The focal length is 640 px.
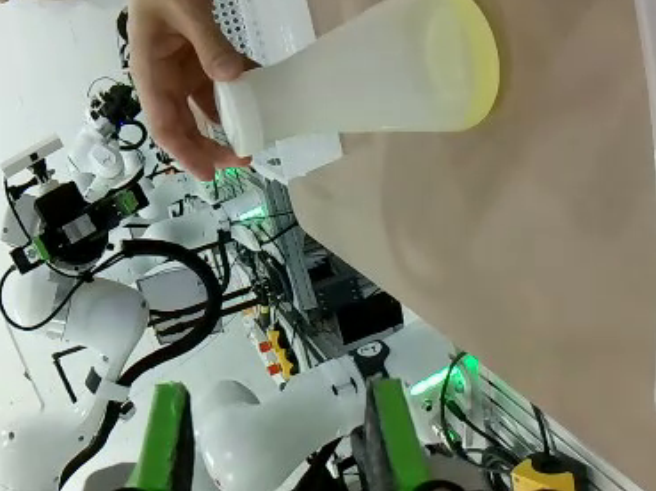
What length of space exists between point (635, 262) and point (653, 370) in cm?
6.6

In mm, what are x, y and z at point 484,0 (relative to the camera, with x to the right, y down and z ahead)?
(102, -154, 382)

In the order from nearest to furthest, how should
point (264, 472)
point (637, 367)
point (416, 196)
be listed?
point (637, 367)
point (416, 196)
point (264, 472)

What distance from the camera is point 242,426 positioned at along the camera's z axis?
816mm

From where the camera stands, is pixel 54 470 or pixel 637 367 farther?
pixel 54 470

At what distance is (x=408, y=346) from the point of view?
3.024 feet

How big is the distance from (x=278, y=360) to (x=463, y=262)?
5.331 ft

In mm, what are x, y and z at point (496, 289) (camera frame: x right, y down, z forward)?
(133, 34, 494)

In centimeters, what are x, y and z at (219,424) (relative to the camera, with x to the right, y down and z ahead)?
(-14.2, 24.0, 83.2)

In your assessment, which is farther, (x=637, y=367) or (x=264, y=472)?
(x=264, y=472)

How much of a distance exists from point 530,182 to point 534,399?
7.16 inches

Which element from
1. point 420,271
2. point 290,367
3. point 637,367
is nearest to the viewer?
point 637,367

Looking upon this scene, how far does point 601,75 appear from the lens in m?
0.310

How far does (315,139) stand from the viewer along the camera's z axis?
70.8cm

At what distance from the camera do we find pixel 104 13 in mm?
4432

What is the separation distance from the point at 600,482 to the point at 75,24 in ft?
15.387

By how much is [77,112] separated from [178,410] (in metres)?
4.832

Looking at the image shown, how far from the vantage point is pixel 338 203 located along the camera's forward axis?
2.642 feet

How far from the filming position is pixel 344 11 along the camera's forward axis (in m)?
0.584

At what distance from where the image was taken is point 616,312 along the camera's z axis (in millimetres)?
359

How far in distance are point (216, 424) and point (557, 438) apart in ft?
1.454

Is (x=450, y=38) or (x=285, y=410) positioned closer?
(x=450, y=38)

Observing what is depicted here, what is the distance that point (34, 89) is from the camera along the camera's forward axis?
4.291 m
